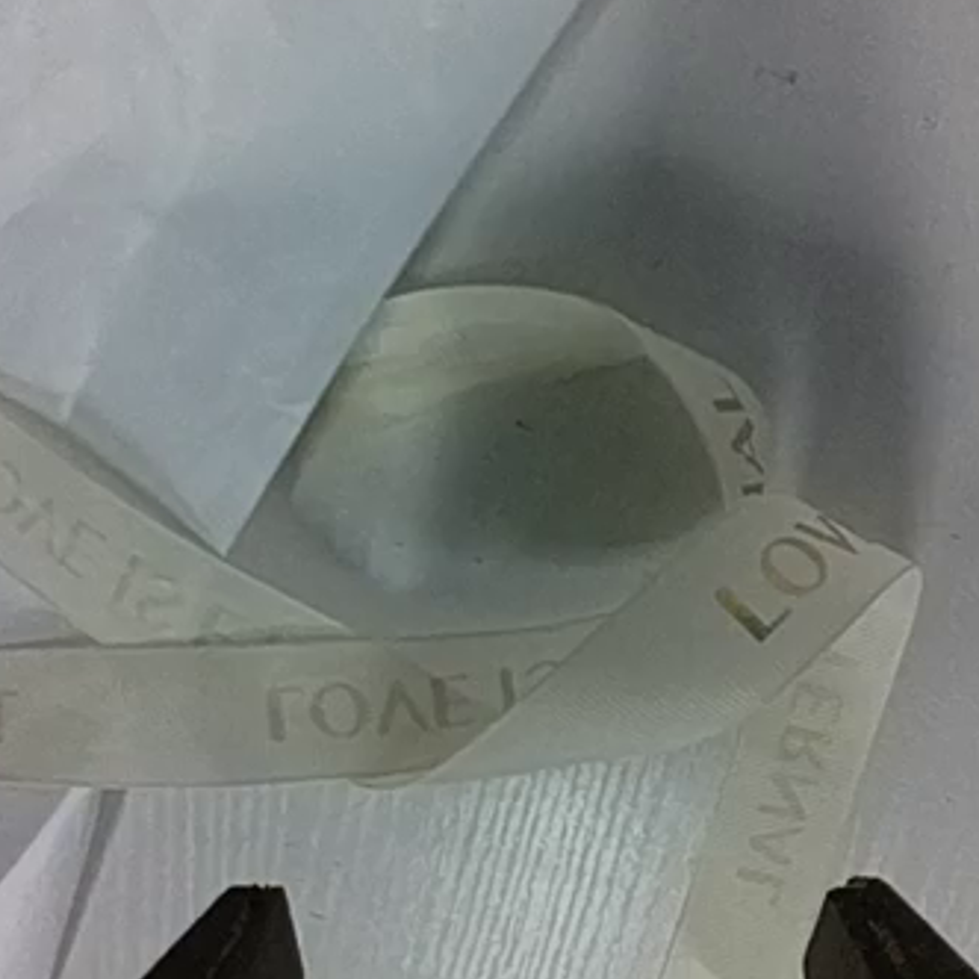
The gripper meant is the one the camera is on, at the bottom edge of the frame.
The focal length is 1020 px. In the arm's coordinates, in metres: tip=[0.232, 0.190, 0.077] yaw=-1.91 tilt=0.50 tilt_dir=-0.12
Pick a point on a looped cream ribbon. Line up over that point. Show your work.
Looped cream ribbon: pixel (496, 697)
Going straight down, the gripper lands at: (619, 721)
Gap right in the picture ≈ -0.021 m
Gap up in the picture ≈ 0.005 m
Picture right, in the arm's axes = (cos(yaw), sin(yaw)) = (cos(-1.91), sin(-1.91)) = (-0.333, -0.943)
Picture up, in the arm's axes = (-sin(yaw), cos(yaw)) = (0.943, -0.333)
Move = gap right × picture right + gap up × picture up = -0.021 × (-0.333, -0.943) + 0.005 × (0.943, -0.333) = (0.012, 0.018) m
Target = tip + move = (0.232, 0.190) + (0.012, 0.018) = (0.244, 0.208) m
Length of the move = √(0.012² + 0.018²) = 0.022 m
Lined up to begin with (within 0.02 m)? 0.022 ≥ 0.02, so no
